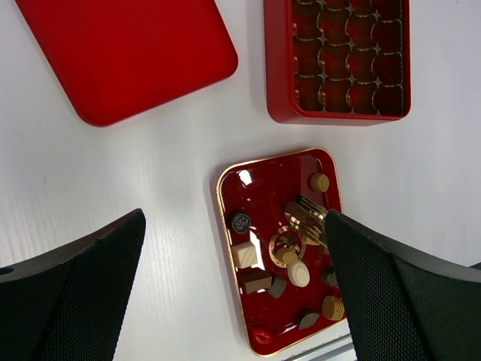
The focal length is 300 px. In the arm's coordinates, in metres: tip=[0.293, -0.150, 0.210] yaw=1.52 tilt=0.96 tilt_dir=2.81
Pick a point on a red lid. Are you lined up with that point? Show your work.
Red lid: pixel (125, 56)
Spot straight below the gripper: (172, 202)
Gap right in the image ≈ -0.052 m
Gap up in the image ≈ 0.153 m
Image right, in the arm's axes = (cos(yaw), sin(yaw)) = (cos(1.52), sin(1.52)) = (0.051, 0.999)
Image up, in the arm's axes = (-sin(yaw), cos(yaw)) = (-0.999, 0.051)
Move = gap right * image right + gap up * image up = -0.052 * (0.051, 0.999) + 0.153 * (-0.999, 0.051) = (-0.155, -0.044) m
New position = tip + move = (0.293, -0.150) + (-0.155, -0.044) = (0.138, -0.194) m
Length of the move = sqrt((-0.155)^2 + (-0.044)^2) = 0.161 m
Lined up (within 0.02 m)? 0.161 >= 0.02, so no
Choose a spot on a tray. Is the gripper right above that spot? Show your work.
Tray: pixel (338, 67)
Spot straight below the gripper: (172, 202)
Gap right in the image ≈ 0.190 m
Gap up in the image ≈ 0.163 m
Image right, in the arm's axes = (cos(yaw), sin(yaw)) = (cos(1.52), sin(1.52)) = (0.051, 0.999)
Image up, in the arm's axes = (-sin(yaw), cos(yaw)) = (-0.999, 0.051)
Move = gap right * image right + gap up * image up = 0.190 * (0.051, 0.999) + 0.163 * (-0.999, 0.051) = (-0.153, 0.198) m
New position = tip + move = (0.293, -0.150) + (-0.153, 0.198) = (0.140, 0.048) m
Length of the move = sqrt((-0.153)^2 + 0.198^2) = 0.250 m
Lined up (within 0.02 m)? 0.250 >= 0.02, so no
